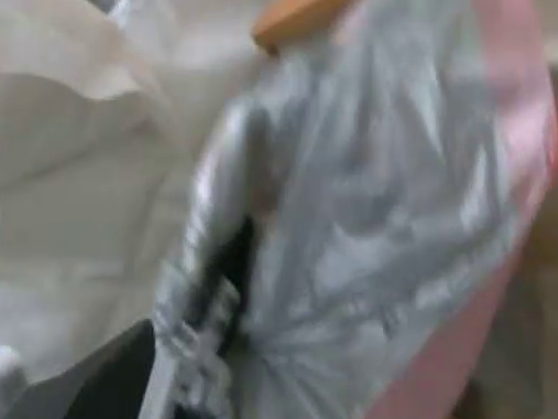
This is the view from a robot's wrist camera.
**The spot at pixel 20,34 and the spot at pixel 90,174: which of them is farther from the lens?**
spot at pixel 90,174

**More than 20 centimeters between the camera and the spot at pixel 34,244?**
Yes.

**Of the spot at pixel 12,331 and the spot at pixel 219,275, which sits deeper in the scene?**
spot at pixel 12,331

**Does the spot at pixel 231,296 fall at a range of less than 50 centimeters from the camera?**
Yes.

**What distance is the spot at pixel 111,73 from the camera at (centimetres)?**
40.9

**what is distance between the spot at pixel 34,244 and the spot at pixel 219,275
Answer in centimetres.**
23.1

